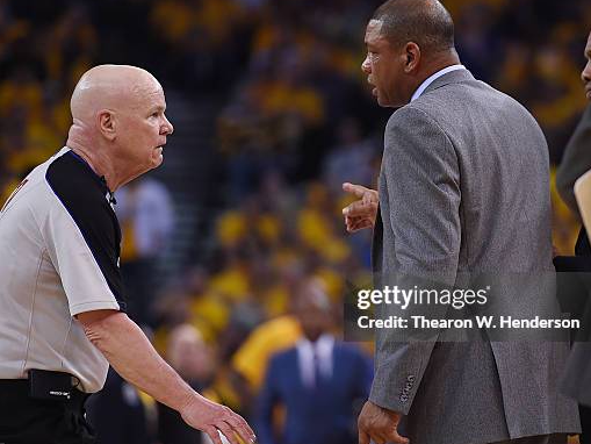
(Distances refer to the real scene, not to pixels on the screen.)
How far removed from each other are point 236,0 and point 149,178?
16.6ft

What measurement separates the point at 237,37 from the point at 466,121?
23769 millimetres

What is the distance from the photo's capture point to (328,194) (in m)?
26.0

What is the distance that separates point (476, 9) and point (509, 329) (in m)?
20.3

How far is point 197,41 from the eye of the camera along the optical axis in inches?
1227

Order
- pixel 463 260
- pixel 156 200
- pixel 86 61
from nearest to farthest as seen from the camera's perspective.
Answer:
pixel 463 260
pixel 156 200
pixel 86 61

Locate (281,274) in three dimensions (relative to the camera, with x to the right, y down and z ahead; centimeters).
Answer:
(-13, 51, 2347)

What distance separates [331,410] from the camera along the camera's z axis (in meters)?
17.3

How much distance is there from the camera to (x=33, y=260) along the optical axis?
7940 millimetres

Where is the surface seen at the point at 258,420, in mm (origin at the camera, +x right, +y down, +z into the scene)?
(-275, 1468, 18027)

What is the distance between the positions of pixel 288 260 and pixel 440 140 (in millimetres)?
16805

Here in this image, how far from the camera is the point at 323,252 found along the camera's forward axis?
80.4 ft

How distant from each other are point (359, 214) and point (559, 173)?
1.95 meters

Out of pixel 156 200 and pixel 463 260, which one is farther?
pixel 156 200

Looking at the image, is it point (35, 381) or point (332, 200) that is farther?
point (332, 200)

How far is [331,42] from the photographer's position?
30368 mm

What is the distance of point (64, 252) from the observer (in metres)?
7.71

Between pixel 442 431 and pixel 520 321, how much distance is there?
19.1 inches

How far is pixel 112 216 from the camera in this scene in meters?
7.95

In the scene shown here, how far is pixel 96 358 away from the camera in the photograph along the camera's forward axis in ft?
26.6

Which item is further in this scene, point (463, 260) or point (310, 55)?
point (310, 55)

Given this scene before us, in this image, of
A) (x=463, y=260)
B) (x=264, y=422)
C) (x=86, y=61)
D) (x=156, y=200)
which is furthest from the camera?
(x=86, y=61)

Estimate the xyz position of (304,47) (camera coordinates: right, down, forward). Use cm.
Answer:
(11, -215, 2993)
